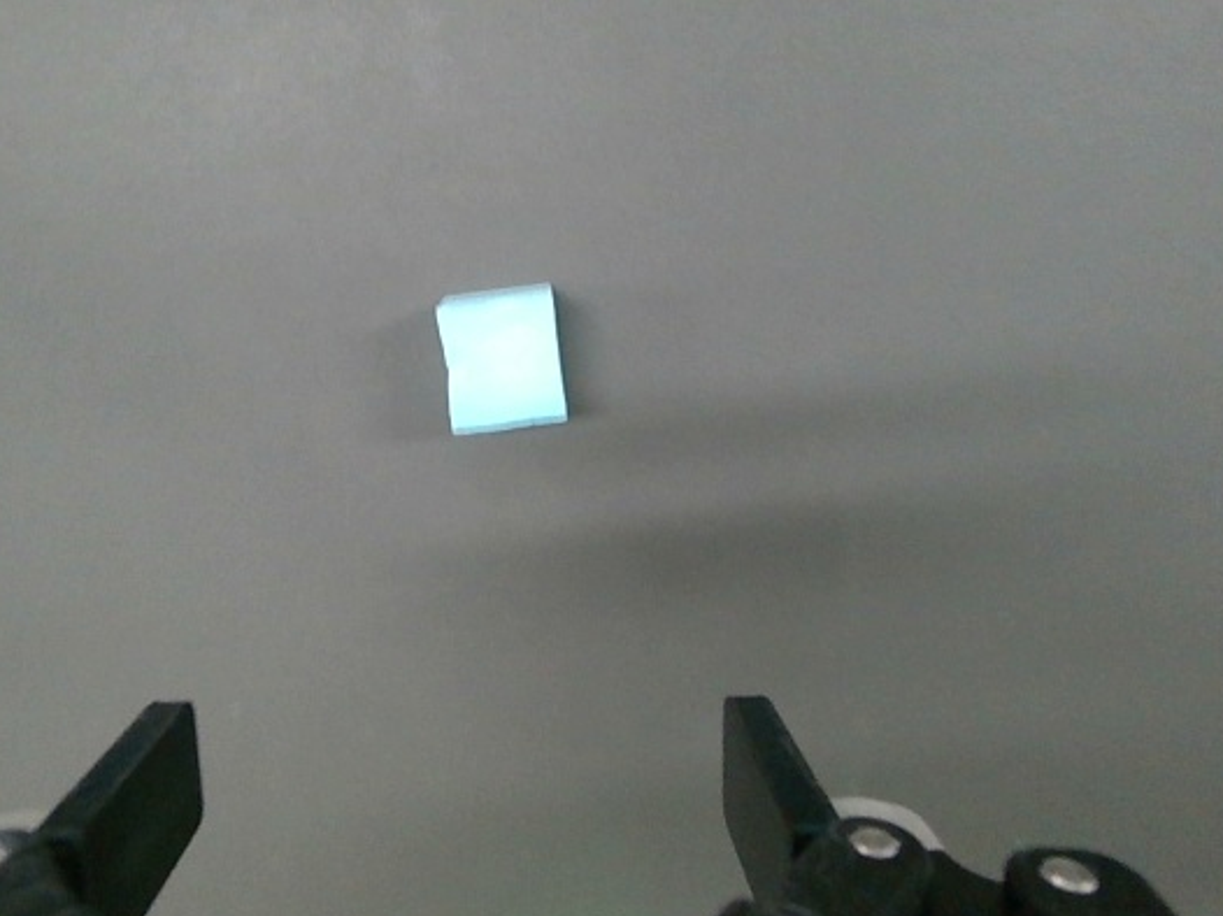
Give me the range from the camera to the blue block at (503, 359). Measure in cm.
44.6
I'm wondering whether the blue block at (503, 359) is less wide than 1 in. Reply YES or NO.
NO
